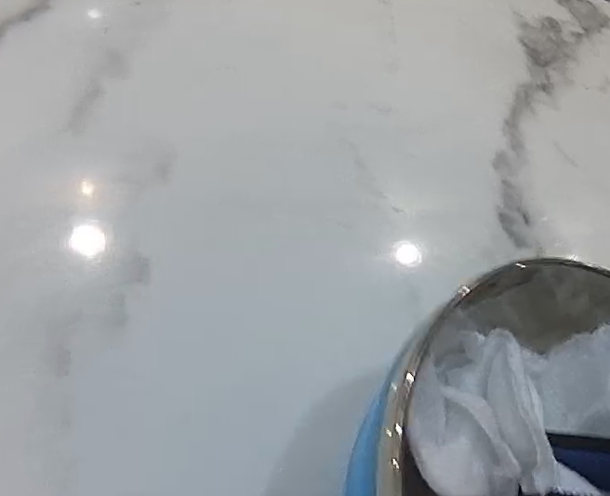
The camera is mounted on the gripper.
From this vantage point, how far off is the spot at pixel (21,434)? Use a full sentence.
Along the camera's viewing axis, the spot at pixel (21,434) is 16.9 centimetres out.
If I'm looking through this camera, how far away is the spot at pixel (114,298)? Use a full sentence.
The camera sees the spot at pixel (114,298) at a depth of 20.0 centimetres.
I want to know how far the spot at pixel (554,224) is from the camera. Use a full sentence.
The spot at pixel (554,224) is at a depth of 29.2 centimetres.
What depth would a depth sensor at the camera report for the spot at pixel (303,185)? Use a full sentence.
The spot at pixel (303,185) lies at roughly 24.9 centimetres from the camera.
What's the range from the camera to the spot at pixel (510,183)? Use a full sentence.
The scene depth at the spot at pixel (510,183) is 29.4 centimetres.
